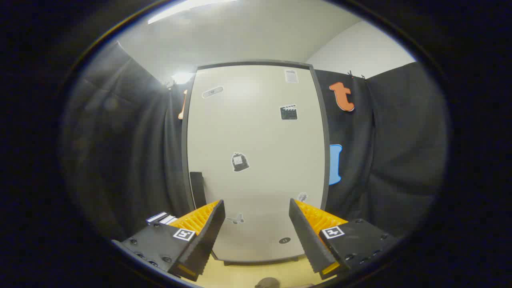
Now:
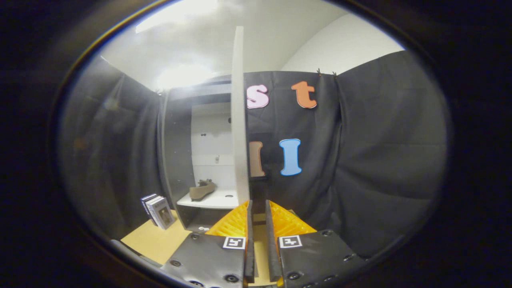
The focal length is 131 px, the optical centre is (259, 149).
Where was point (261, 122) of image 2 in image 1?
hidden
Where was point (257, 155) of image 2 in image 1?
hidden
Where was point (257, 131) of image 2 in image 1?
hidden
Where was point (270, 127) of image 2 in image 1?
hidden
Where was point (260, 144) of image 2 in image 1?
hidden
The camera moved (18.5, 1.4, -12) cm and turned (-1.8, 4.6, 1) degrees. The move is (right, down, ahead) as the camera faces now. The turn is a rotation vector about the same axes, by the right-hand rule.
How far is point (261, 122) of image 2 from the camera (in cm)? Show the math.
In image 1: hidden, so can't triangulate
Depth: about 94.1 cm
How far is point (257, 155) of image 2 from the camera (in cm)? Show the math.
In image 1: hidden, so can't triangulate
Depth: about 91.6 cm
